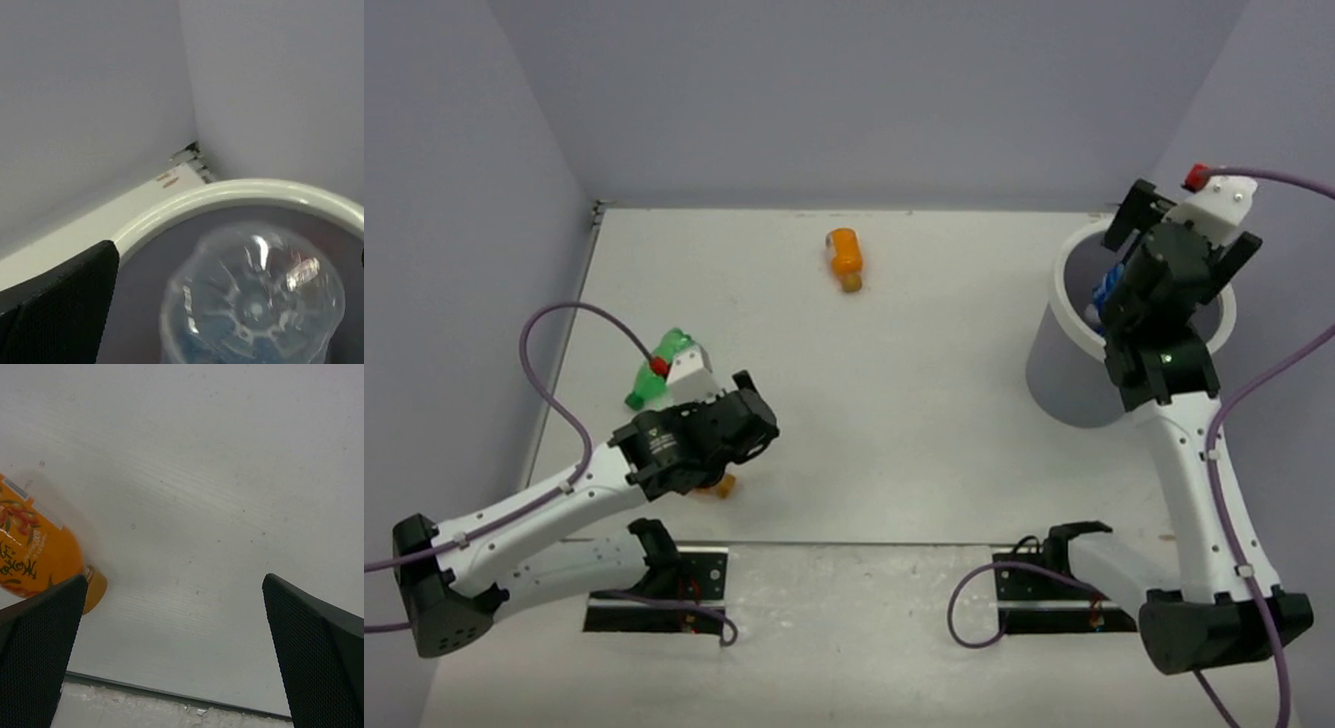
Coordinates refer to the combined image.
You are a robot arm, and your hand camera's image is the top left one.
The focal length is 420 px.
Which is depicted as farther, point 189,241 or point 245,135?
point 245,135

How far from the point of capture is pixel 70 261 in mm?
127

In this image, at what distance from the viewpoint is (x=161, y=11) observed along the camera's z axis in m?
0.59

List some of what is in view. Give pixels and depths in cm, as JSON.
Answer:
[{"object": "bin", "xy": [246, 195], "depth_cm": 31.6}]

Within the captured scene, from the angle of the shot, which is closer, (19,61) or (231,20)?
(231,20)

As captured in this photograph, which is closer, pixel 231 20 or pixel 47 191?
pixel 231 20

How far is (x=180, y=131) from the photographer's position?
0.75 meters

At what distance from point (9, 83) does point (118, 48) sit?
145mm

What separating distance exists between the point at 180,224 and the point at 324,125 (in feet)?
0.69

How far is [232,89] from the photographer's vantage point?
0.58 meters

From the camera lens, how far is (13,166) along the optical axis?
61.8cm

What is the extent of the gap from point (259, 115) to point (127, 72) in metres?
0.21

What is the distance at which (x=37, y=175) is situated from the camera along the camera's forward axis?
648 mm

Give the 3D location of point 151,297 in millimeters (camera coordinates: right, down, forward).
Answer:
(-24, 93, 345)

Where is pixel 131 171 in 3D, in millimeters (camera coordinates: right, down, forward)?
(-84, -17, 737)

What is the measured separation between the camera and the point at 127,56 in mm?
607

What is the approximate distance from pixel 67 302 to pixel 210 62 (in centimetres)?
52.9

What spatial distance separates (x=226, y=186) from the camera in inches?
12.72
